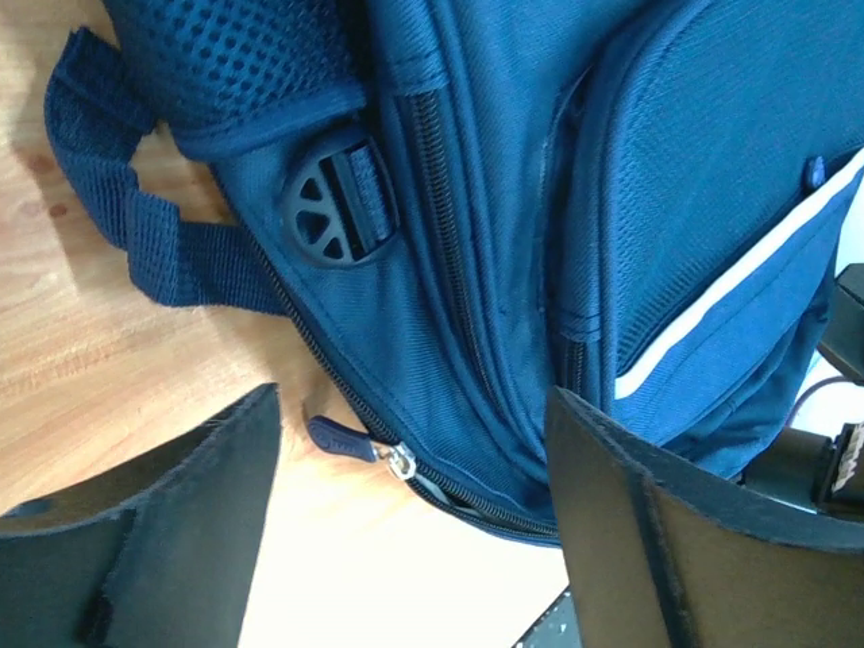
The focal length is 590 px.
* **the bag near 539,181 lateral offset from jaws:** Right 3.3 cm
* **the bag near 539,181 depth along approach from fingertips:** 4.4 cm
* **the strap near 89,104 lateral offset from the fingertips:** Left 8.0 cm
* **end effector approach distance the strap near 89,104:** 5.3 cm
